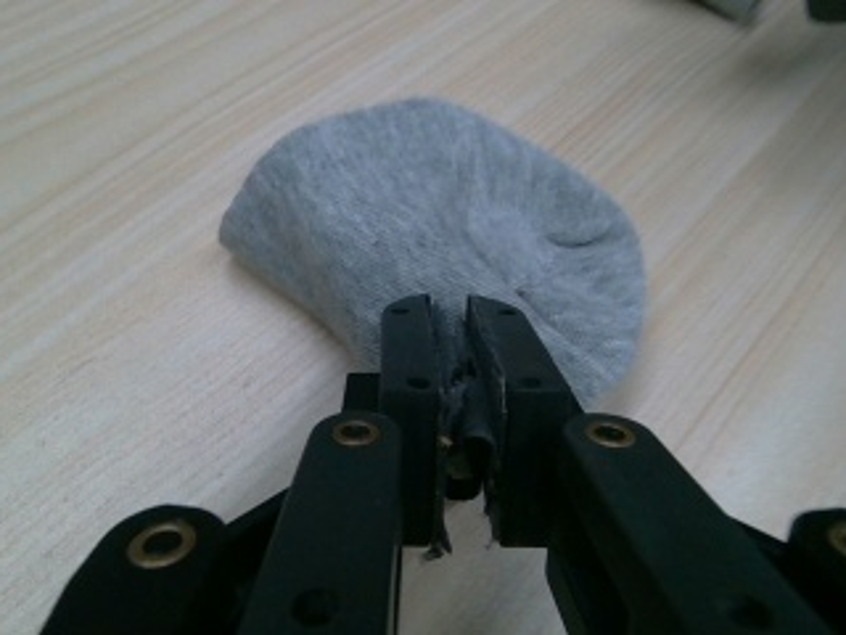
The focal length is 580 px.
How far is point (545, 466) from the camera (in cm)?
7.4
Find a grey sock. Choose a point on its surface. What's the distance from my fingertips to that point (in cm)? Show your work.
Where the fingertips would meet: pixel (448, 355), depth ≈ 11.4 cm
Grey sock: pixel (400, 202), depth ≈ 10.2 cm
Forward = object depth − fingertip depth = 10.2 − 11.4 = -1.2 cm
Right of the fingertips ≈ -0.9 cm
Down from the fingertips ≈ -2.8 cm
Straight-line distance = √(forward² + right² + down²) = √((-1.2)² + (-0.9)² + (-2.8)²) = 3.2 cm
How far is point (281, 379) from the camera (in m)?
0.12
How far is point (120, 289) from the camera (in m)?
0.13
